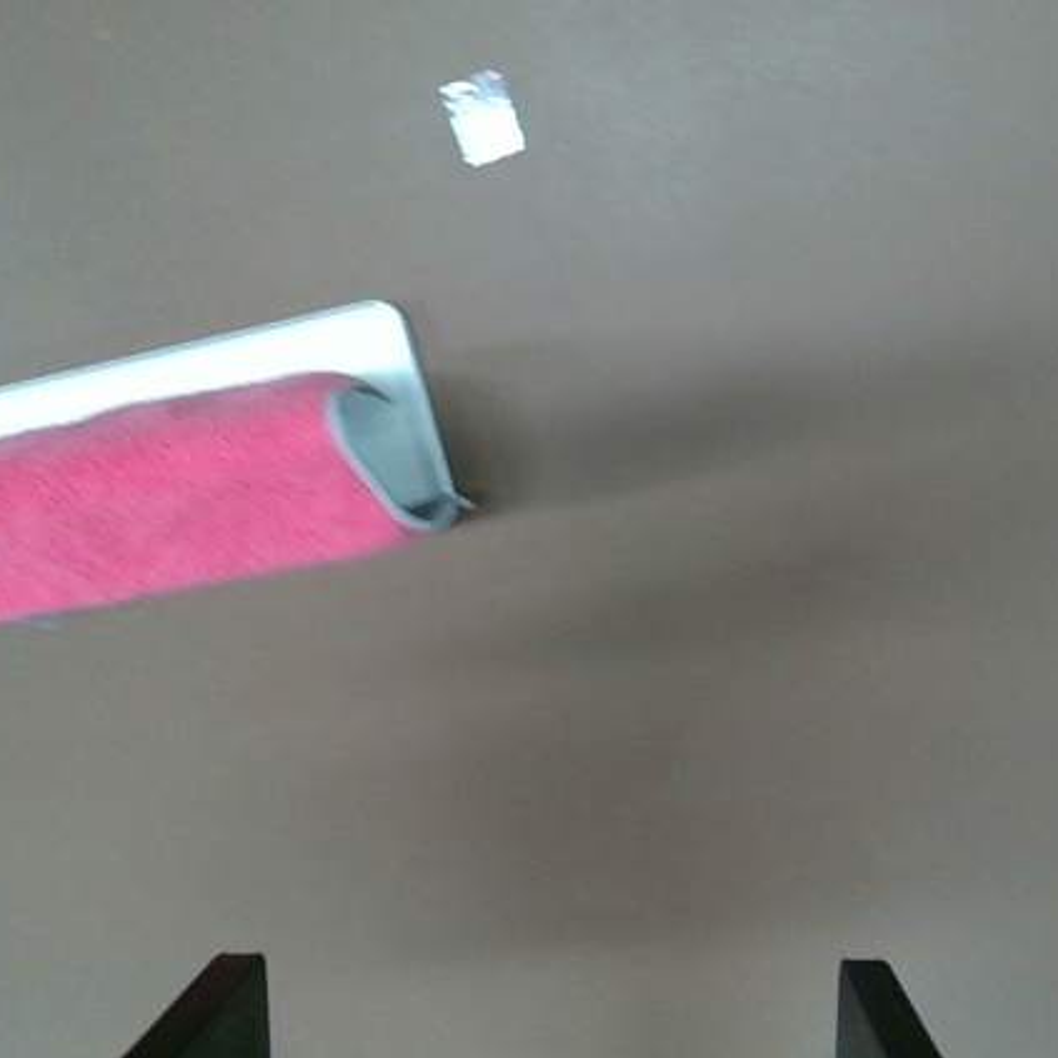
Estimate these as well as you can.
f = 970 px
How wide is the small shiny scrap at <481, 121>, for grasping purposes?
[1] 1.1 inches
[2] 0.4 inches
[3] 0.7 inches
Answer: [1]
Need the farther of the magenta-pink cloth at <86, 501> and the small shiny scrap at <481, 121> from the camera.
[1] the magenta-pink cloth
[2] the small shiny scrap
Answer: [2]
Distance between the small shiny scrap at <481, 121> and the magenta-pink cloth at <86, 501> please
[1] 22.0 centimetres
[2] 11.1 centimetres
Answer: [1]
